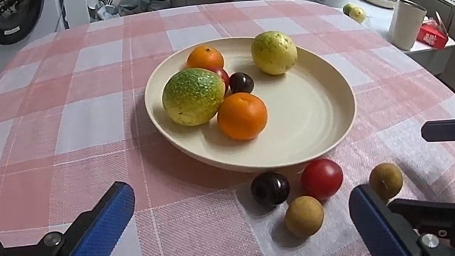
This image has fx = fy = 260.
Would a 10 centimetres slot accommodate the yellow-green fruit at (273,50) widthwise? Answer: Yes.
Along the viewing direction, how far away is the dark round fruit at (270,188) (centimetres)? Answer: Roughly 19.2 centimetres.
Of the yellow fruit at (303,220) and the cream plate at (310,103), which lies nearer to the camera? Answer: The yellow fruit is closer.
